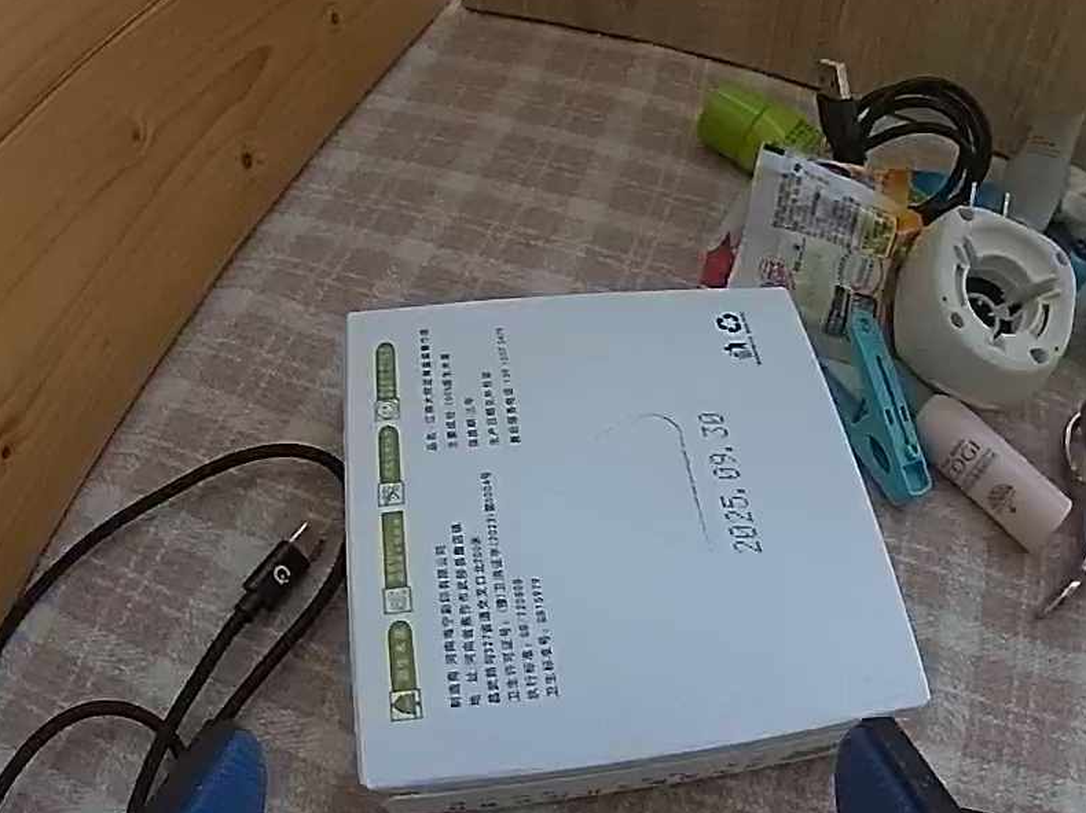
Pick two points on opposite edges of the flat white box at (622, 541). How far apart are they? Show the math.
Actual size ≈ 10.2 cm
Opposite edges: (343, 567), (876, 519)
Size in the image = √((876 - 343)² + (567 - 519)²) = 535 px
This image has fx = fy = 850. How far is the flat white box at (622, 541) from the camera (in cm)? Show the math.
Depth = focal length · actual size / size in the image = 850 · 10.2 / 535 = 16.2 cm
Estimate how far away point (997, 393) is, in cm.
20.4
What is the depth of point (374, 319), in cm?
17.8
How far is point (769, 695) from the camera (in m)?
0.138
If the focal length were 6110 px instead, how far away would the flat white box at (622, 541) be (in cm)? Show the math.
Depth = focal length · actual size / size in the image = 6110 · 10.2 / 535 = 116.5 cm
